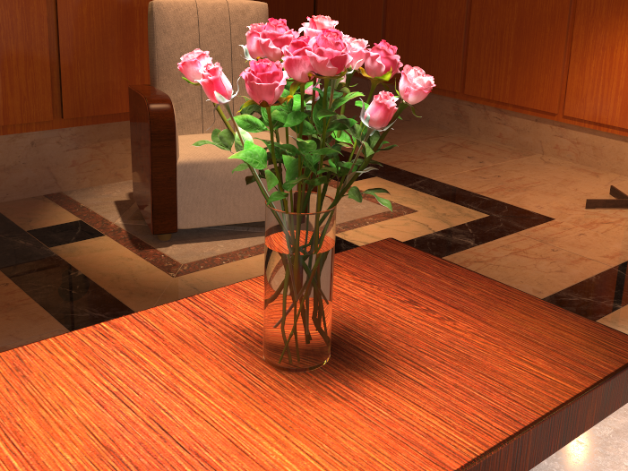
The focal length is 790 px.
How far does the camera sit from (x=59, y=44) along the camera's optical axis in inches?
146

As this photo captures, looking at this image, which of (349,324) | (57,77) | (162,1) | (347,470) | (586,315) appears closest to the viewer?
(347,470)

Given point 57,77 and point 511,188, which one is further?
point 511,188

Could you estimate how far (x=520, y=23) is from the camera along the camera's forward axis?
487cm

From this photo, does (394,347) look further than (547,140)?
No

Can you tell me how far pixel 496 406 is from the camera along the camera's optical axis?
50.8 inches

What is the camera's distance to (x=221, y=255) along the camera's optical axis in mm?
3271

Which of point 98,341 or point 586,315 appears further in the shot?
point 586,315

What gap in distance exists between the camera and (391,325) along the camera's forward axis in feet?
5.08

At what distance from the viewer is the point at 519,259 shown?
3316 millimetres

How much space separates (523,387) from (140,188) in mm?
2510

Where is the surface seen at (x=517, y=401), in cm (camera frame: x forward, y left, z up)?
(131, -33, -27)

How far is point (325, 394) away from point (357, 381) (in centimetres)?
7

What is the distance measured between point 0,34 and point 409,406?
2957 millimetres

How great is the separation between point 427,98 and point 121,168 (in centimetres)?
246

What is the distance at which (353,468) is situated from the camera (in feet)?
3.74

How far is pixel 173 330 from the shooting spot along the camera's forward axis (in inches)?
59.5

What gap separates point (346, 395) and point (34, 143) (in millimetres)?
2940

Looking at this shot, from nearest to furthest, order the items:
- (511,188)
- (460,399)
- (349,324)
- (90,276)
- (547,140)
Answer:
(460,399)
(349,324)
(90,276)
(511,188)
(547,140)

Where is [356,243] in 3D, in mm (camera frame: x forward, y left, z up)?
(3442, -183, -32)

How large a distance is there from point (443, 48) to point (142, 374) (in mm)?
4468

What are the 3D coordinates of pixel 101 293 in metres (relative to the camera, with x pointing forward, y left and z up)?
(2.91, 0.75, -0.20)

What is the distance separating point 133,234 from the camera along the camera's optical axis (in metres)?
3.47
